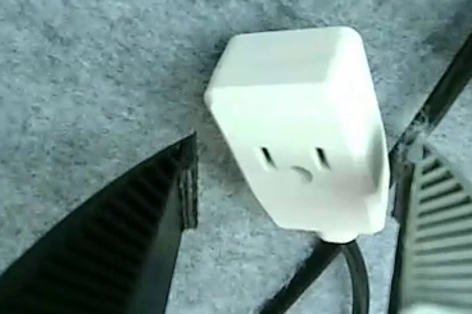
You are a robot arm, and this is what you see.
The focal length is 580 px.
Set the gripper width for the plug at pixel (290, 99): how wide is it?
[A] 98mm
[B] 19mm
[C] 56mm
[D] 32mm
D
